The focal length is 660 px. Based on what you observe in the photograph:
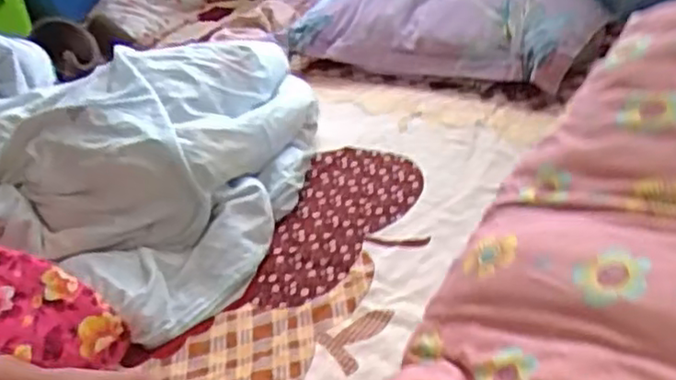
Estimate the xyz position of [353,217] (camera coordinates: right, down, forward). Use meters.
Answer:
(0.032, 0.048, 1.149)

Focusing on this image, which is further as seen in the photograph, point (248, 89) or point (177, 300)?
point (248, 89)

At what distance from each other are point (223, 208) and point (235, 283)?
134mm

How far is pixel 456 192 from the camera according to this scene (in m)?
1.139

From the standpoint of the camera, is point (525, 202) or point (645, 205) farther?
point (525, 202)

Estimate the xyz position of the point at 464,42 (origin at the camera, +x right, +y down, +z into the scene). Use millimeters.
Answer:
(278, -318, 1440)

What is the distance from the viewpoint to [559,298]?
1.521ft

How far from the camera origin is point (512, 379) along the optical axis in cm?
44.2

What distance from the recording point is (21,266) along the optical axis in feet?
2.962

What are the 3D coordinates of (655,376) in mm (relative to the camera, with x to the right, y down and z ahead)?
(197, 116, 380)

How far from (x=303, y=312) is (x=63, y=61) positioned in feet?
2.986

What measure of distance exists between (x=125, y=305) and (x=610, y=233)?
0.722 m

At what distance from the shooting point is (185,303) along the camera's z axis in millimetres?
1041

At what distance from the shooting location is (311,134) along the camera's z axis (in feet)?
4.309

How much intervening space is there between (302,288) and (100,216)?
0.330 m

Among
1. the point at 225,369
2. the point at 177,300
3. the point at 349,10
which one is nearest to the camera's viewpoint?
the point at 225,369

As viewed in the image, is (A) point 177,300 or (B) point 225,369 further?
(A) point 177,300

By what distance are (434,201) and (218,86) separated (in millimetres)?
427

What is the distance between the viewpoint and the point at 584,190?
547 mm

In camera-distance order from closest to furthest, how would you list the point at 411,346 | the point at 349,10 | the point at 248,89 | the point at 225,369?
the point at 411,346 < the point at 225,369 < the point at 248,89 < the point at 349,10

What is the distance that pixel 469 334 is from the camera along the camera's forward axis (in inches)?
20.19

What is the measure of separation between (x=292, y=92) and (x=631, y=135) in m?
0.912

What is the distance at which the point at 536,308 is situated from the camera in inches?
18.71
